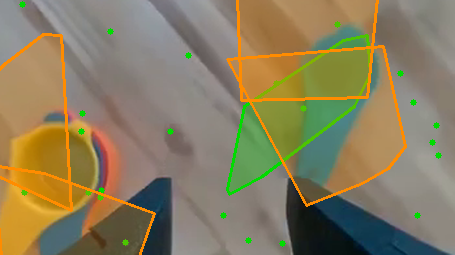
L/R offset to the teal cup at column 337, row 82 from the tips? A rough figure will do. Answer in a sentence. Taken left-right from the claw, the teal cup at column 337, row 82 is located 0.11 m to the right.
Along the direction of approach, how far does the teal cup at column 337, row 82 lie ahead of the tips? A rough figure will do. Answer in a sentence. In the pointing direction, the distance still to close between the jaws and the teal cup at column 337, row 82 is 0.27 m.
